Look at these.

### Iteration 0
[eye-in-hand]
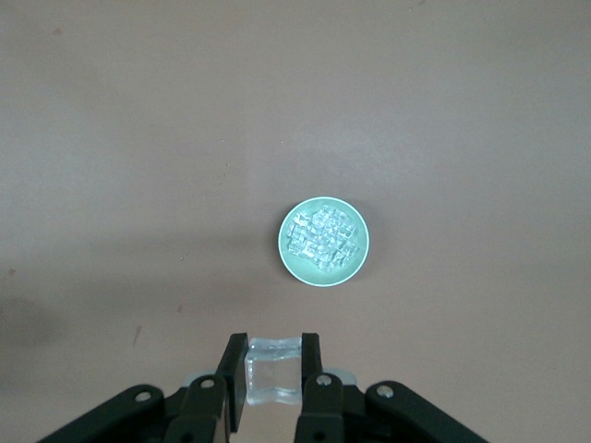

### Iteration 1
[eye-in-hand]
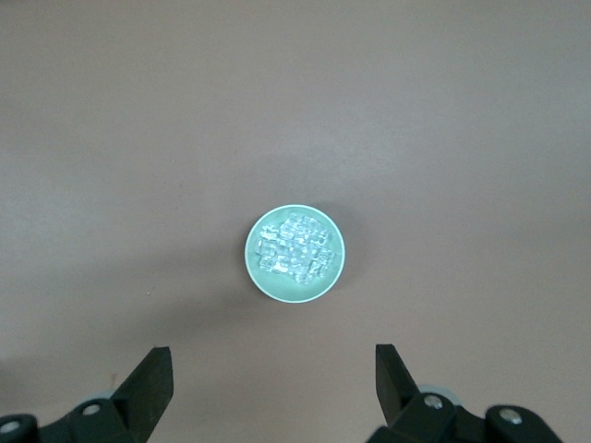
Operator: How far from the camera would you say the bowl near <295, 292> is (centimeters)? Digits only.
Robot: 51.2
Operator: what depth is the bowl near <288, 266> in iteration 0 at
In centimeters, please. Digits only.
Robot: 53.7
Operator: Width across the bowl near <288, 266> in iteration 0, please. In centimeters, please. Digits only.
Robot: 13.6
